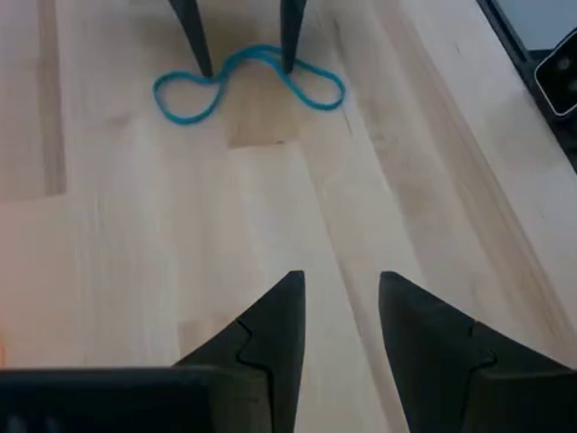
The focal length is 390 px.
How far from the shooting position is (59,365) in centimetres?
17.7

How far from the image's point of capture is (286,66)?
25.6 centimetres

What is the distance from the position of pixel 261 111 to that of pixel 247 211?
6.9 centimetres

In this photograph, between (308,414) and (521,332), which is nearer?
(308,414)

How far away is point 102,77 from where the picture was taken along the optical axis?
0.788 ft

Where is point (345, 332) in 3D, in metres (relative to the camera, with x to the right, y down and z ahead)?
(0.029, 0.059, 0.198)

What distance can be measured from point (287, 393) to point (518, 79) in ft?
1.022

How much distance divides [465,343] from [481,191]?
8.09 inches

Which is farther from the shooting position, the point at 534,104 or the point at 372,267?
the point at 534,104

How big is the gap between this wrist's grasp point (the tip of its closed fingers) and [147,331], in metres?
0.119

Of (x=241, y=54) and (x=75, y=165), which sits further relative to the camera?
(x=241, y=54)

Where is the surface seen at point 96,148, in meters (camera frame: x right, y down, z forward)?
(-0.106, -0.038, 0.221)

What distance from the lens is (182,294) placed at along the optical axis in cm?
19.6

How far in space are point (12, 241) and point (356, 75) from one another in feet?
0.737

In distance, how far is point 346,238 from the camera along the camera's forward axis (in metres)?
0.219

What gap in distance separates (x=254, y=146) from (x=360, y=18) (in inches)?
5.58

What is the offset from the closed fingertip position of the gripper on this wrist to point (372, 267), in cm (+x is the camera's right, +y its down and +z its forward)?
(3.1, 0.8, 10.5)

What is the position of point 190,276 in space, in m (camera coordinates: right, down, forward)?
(-0.049, 0.030, 0.200)

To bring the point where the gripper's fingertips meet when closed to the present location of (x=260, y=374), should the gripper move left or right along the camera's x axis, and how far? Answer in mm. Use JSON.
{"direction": "left", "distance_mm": 20}

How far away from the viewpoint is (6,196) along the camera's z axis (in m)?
0.204

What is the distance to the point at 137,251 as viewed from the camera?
20.2cm

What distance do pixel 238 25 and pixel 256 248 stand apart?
16.2cm

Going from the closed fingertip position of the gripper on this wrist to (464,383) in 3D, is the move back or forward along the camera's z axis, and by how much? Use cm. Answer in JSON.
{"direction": "back", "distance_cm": 5.0}

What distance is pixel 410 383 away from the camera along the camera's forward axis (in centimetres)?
8.1

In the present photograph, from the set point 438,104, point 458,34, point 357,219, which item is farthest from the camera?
point 458,34

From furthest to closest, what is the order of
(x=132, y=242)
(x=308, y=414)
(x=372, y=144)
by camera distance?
1. (x=372, y=144)
2. (x=132, y=242)
3. (x=308, y=414)

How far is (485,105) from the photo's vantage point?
27.3 cm
